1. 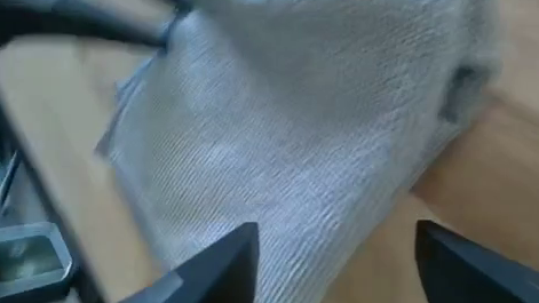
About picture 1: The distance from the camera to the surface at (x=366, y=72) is 12.1 centimeters.
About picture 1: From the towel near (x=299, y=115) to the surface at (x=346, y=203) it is 3.9 centimeters.
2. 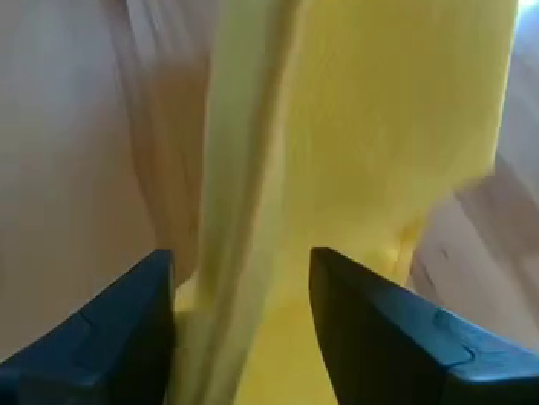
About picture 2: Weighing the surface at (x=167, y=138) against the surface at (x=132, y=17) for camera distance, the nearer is the surface at (x=167, y=138).
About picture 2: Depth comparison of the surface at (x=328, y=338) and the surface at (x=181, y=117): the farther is the surface at (x=181, y=117).
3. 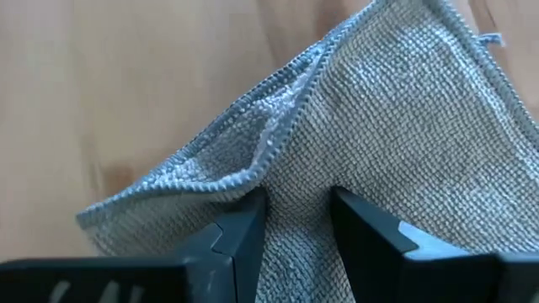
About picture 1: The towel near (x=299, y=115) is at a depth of 14.1 centimeters.
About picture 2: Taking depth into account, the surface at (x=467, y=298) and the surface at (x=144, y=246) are 12.4 centimeters apart.
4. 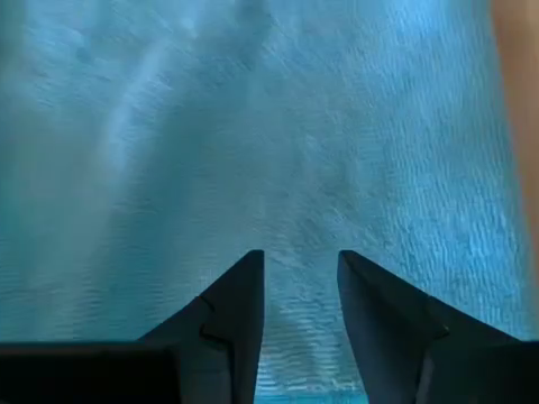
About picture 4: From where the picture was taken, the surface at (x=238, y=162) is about 13.6 centimeters away.
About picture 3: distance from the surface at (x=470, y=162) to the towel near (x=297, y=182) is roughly 6.8 centimeters
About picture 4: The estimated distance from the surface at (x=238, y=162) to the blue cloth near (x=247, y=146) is 0.7 centimeters.
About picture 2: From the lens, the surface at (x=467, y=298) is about 20.2 centimeters away.
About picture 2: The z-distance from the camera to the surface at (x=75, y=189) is 16.7 centimeters.
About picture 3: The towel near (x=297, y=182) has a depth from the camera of 10.2 centimeters.
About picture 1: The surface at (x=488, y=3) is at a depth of 10.4 centimeters.
